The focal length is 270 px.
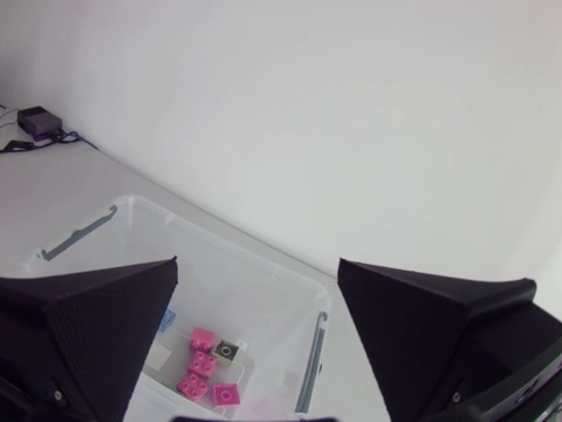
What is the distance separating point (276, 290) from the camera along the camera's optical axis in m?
0.302

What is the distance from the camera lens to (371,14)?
0.371 metres

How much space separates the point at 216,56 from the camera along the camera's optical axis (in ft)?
1.602

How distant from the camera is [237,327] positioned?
344 mm

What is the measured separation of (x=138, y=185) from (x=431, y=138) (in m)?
0.686

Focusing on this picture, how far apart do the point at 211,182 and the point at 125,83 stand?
1.245ft

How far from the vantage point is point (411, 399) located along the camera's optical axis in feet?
0.199

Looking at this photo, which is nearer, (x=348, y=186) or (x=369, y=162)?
(x=369, y=162)

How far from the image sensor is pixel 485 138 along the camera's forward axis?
0.392 metres

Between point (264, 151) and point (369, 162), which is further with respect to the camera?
point (264, 151)

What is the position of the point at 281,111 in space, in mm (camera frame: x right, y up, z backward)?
(3, 195, -500)

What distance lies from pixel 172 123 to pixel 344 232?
475mm

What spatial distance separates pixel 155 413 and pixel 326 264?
0.470m

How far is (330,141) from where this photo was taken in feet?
1.626

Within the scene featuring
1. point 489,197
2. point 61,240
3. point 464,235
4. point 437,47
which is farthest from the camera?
point 464,235

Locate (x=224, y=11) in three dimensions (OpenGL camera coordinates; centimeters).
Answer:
(-11.3, 42.3, -43.9)

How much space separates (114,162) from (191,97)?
0.333 m

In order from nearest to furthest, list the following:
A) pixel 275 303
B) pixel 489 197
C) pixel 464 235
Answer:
pixel 275 303
pixel 489 197
pixel 464 235

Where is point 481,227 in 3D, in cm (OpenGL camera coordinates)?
(43.7, -4.3, -45.7)

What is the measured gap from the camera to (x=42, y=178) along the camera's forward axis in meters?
0.475

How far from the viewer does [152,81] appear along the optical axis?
0.553 m

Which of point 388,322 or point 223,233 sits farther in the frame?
point 223,233

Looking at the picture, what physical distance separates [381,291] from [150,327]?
84 mm
